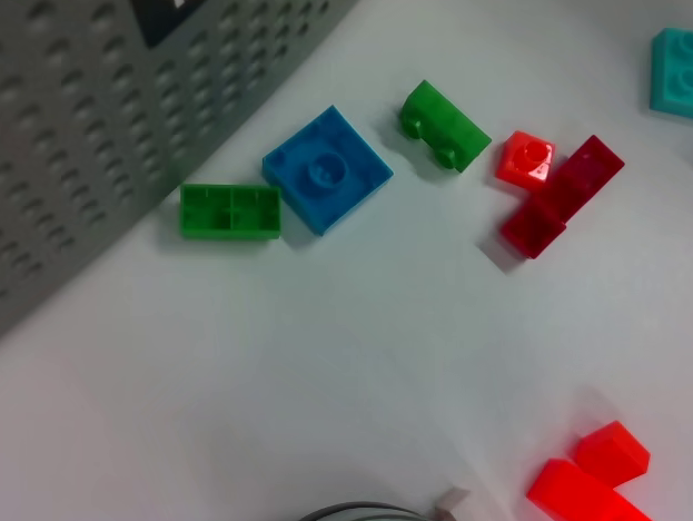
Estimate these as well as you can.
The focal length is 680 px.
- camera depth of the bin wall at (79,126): 5.5 inches.
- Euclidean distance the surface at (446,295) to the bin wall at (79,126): 5.4 inches.
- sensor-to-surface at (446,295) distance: 9.3 inches.
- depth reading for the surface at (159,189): 8.1 inches.
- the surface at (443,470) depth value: 8.7 inches.
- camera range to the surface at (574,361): 9.4 inches.
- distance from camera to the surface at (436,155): 9.6 inches.
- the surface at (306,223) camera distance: 9.1 inches.
